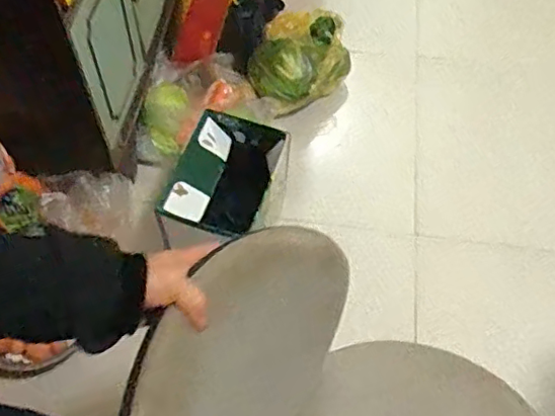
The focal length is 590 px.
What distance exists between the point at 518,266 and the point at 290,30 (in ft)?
2.722

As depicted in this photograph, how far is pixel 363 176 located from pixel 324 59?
0.322 meters

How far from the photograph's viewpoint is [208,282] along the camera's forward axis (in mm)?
502

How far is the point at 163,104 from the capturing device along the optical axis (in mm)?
1523

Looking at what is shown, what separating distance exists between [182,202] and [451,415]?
0.657 meters

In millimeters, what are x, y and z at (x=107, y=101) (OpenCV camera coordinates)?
(-386, -241, 1289)

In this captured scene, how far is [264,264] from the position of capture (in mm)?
545

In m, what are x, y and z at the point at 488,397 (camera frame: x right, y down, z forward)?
(0.281, 0.253, 0.836)

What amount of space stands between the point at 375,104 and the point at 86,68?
83.3 cm

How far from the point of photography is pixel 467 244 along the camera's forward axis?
1.498m

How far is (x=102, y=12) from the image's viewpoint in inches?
44.68

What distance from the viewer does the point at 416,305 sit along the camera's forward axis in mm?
1387

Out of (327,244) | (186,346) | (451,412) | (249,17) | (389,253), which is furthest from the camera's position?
(249,17)

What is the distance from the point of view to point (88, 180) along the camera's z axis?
129.9cm

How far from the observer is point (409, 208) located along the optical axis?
1524mm

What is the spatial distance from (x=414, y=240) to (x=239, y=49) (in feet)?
2.369

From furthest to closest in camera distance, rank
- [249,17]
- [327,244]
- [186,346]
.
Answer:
1. [249,17]
2. [327,244]
3. [186,346]

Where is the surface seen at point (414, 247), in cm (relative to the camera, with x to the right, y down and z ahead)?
(32.9, 9.4, 147.1)

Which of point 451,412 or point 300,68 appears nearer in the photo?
point 451,412

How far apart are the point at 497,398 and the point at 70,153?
1041 mm

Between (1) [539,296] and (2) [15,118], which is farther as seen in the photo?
(1) [539,296]

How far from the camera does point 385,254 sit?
4.690 ft

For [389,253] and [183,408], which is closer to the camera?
[183,408]
